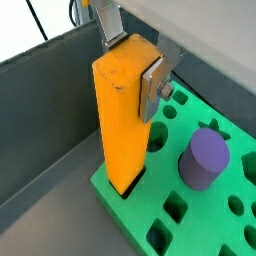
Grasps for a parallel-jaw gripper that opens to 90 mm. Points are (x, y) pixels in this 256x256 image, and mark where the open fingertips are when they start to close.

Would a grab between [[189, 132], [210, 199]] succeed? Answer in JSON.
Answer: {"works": true}

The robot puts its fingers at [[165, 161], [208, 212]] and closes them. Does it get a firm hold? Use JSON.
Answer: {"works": false, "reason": "slips"}

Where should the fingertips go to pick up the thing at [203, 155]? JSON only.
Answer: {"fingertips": [[180, 142], [223, 186]]}

